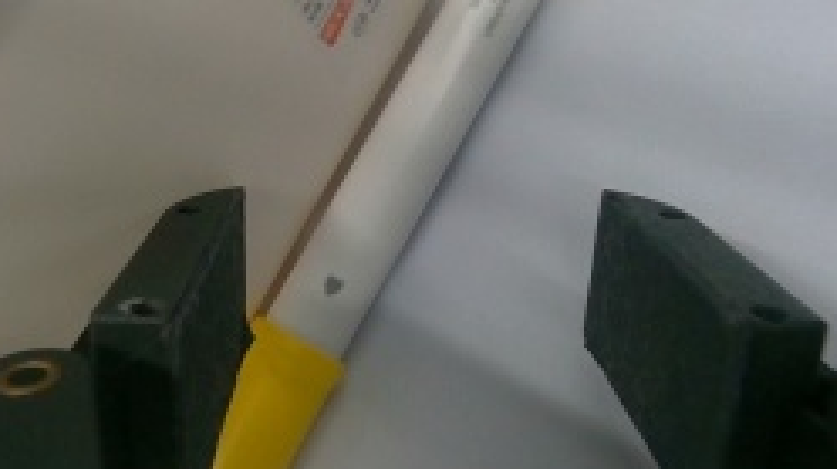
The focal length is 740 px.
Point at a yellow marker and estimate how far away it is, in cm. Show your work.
Location: (399, 190)
Opposite edges: (313, 237), (387, 278)
Apparent size = √((387 - 313)² + (278 - 237)²) = 85 px
Real size ≈ 1.4 cm
Depth = focal length × real size / apparent size = 740 × 1.4 / 85 = 12.2 cm
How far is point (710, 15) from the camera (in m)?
0.13
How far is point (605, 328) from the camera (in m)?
0.09
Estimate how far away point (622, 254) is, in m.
0.09
